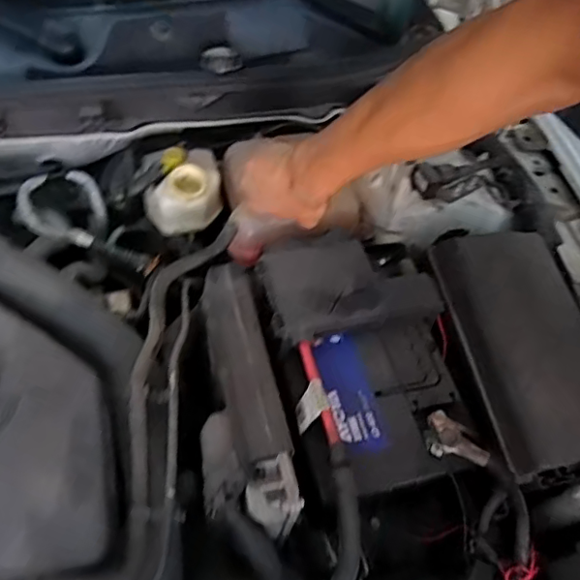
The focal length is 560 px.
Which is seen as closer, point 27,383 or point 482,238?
point 27,383

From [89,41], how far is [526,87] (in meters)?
0.556

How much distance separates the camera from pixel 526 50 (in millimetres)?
318

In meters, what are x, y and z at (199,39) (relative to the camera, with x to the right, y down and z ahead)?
(-0.112, -0.310, 0.690)

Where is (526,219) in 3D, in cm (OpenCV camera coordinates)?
(29.8, -8.9, 72.8)

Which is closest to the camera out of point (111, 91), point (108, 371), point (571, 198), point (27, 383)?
point (27, 383)

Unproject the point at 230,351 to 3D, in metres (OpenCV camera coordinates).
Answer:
(-0.056, 0.058, 0.525)

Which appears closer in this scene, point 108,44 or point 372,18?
point 108,44

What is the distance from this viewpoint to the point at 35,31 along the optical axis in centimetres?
64.3

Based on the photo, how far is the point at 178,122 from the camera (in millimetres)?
676

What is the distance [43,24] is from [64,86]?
0.347ft

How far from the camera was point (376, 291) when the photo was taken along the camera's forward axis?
573 mm

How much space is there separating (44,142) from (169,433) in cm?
36.4

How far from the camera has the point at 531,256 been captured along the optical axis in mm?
666

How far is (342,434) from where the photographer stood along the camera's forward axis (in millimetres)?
519

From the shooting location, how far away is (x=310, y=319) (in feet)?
1.783

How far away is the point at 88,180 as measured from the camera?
2.301 feet

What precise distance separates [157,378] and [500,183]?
484mm

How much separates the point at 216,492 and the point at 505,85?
37.6 cm

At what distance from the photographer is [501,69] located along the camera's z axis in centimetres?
33.1

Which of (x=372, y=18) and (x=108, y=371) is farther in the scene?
(x=372, y=18)

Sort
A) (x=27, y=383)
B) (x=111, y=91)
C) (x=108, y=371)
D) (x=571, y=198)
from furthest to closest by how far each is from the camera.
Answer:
(x=571, y=198)
(x=111, y=91)
(x=108, y=371)
(x=27, y=383)

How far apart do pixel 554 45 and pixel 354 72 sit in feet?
1.612
